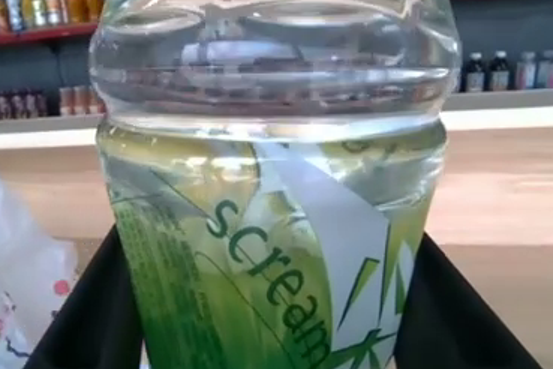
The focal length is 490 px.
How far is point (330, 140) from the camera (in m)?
0.07
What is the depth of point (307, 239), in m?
0.08
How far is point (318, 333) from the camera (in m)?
0.08
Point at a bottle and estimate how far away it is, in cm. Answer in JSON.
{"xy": [264, 179], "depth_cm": 7.3}
